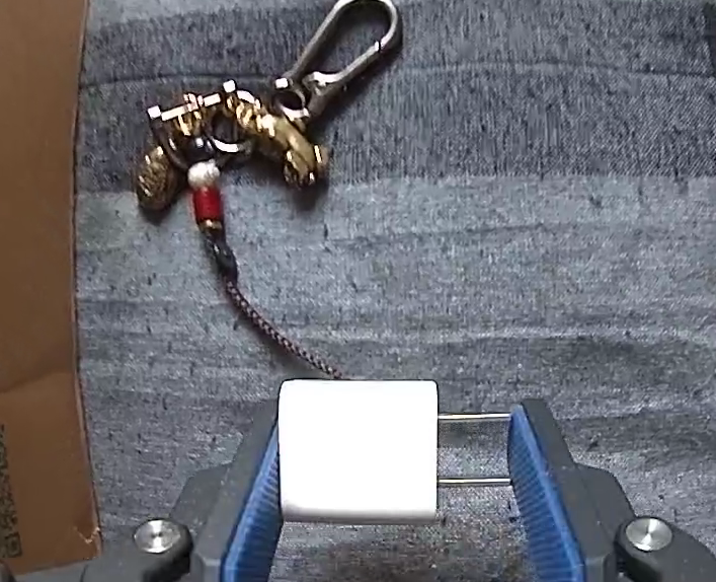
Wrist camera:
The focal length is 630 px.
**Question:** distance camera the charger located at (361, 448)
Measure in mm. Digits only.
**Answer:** 108

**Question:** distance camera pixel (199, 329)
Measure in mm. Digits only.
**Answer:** 163

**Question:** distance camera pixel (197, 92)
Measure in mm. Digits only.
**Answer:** 167

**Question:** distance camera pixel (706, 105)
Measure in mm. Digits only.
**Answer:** 148

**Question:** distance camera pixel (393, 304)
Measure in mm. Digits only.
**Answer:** 158

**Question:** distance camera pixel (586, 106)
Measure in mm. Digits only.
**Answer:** 153

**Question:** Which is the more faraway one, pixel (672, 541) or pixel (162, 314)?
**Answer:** pixel (162, 314)

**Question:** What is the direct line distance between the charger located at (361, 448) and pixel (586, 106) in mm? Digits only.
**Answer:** 107

